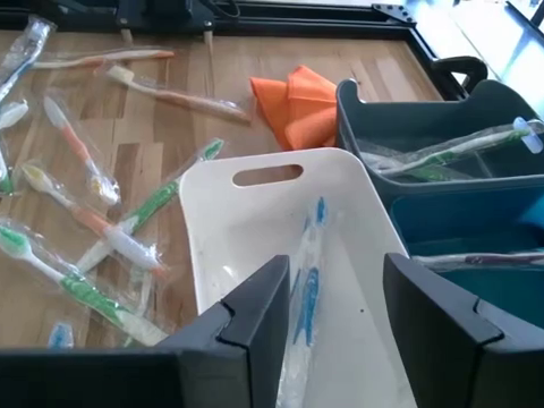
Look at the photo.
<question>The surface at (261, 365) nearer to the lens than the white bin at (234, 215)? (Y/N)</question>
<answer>Y</answer>
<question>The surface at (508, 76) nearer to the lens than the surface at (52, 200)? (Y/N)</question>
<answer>N</answer>
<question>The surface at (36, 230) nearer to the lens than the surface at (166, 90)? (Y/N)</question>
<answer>Y</answer>
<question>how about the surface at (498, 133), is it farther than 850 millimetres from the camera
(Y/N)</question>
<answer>N</answer>
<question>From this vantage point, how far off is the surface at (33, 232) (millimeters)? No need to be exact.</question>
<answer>301 millimetres</answer>
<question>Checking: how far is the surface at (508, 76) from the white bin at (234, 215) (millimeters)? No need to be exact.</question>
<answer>2467 millimetres</answer>
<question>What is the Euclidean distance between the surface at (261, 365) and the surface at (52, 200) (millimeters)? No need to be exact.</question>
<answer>334 millimetres</answer>
